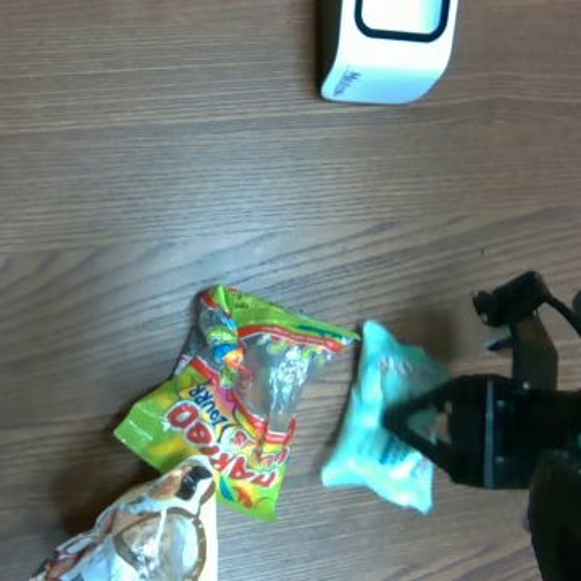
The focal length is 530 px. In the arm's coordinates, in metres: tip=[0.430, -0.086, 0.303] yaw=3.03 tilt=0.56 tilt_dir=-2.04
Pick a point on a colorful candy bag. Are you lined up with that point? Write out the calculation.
Colorful candy bag: pixel (218, 412)
Going straight down, the gripper lands at: (160, 361)
Error right in the picture: about 0.040 m
Error up in the picture: about -0.033 m
Picture right, in the arm's axes = (cos(yaw), sin(yaw)) = (cos(3.03), sin(3.03)) = (-0.994, 0.111)
Picture up, in the arm's axes = (-sin(yaw), cos(yaw)) = (-0.111, -0.994)
Move = error right * picture right + error up * picture up = 0.040 * (-0.994, 0.111) + (-0.033) * (-0.111, -0.994) = (-0.036, 0.037) m
Target = tip + move = (0.430, -0.086) + (-0.036, 0.037) = (0.394, -0.049) m
Distance to move = sqrt((-0.036)^2 + 0.037^2) = 0.052 m
Lined up (within 0.02 m)? 0.052 >= 0.02, so no
